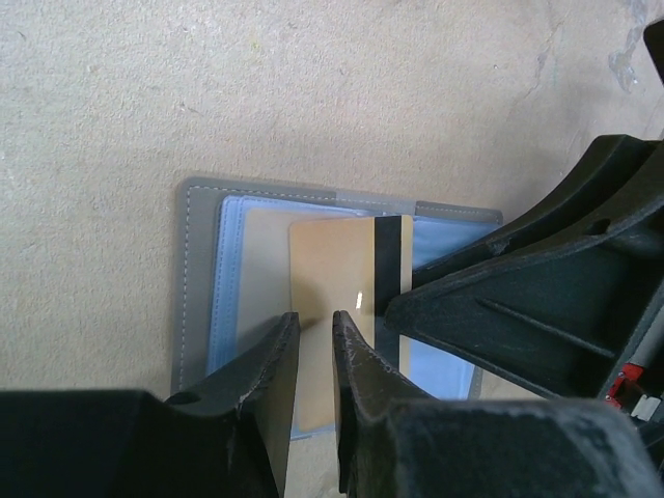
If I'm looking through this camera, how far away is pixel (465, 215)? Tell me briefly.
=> Pixel (465, 215) has a depth from the camera of 20.2 cm.
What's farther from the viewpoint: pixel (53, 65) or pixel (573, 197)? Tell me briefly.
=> Between pixel (53, 65) and pixel (573, 197), the more distant from the lens is pixel (573, 197).
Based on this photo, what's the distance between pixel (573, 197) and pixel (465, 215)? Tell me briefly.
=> Pixel (573, 197) and pixel (465, 215) are 5.2 cm apart.
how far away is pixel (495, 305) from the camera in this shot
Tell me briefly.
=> From the viewpoint of this photo, pixel (495, 305) is 15.0 cm away.
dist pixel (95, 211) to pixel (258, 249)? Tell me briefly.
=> Between pixel (95, 211) and pixel (258, 249), the distance is 5.4 cm.
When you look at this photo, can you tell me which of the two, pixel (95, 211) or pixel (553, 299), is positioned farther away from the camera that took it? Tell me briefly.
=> Checking pixel (95, 211) against pixel (553, 299), the farther from the camera turns out to be pixel (553, 299).
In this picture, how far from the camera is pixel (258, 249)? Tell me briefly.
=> The depth of pixel (258, 249) is 14.9 cm.
